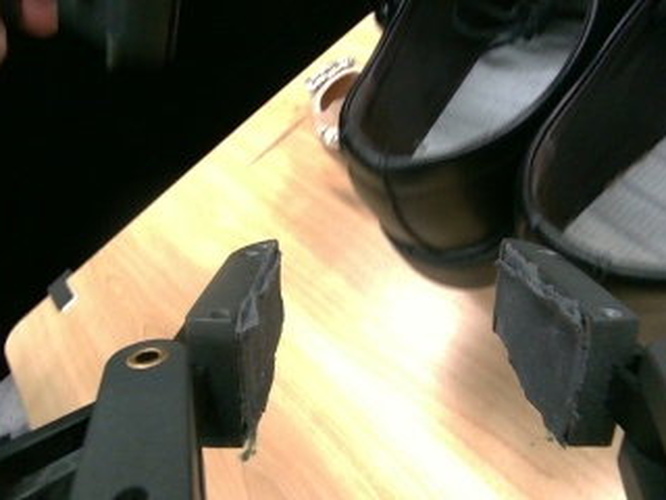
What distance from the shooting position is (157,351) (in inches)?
2.65

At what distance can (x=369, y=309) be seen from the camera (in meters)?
0.345

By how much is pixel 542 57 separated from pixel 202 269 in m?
0.338

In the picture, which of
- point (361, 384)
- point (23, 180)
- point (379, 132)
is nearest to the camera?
point (379, 132)

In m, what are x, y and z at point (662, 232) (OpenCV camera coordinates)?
(0.123, -0.007, 0.162)

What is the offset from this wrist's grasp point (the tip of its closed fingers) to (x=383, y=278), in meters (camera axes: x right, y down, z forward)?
(0.027, 0.016, 0.244)

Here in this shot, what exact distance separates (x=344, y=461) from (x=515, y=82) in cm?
24.1

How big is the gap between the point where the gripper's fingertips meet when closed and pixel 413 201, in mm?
55

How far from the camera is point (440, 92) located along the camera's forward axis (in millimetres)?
215

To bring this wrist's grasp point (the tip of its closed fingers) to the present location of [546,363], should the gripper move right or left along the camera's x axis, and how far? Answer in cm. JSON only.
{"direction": "right", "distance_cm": 2.5}

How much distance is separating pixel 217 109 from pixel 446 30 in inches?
40.34

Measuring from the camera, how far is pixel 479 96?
212mm

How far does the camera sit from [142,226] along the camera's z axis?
1.671 ft

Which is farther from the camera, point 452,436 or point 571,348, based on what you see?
point 452,436

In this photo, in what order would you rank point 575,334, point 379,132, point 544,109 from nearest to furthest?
point 575,334 < point 544,109 < point 379,132

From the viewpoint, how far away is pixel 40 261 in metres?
1.110

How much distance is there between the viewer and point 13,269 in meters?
1.086

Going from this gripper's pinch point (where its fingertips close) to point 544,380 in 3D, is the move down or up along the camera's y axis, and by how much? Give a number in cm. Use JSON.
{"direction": "down", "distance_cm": 1.7}

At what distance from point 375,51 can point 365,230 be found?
8.17 inches

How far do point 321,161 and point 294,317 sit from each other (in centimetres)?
17.4

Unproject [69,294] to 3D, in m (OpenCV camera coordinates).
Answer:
(-0.277, 0.047, 0.487)

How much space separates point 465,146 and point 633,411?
0.098m

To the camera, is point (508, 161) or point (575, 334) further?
point (508, 161)

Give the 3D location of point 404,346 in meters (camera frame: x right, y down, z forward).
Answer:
(0.051, 0.068, 0.317)

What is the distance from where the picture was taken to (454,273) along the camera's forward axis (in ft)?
0.645

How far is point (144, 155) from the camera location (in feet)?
3.628
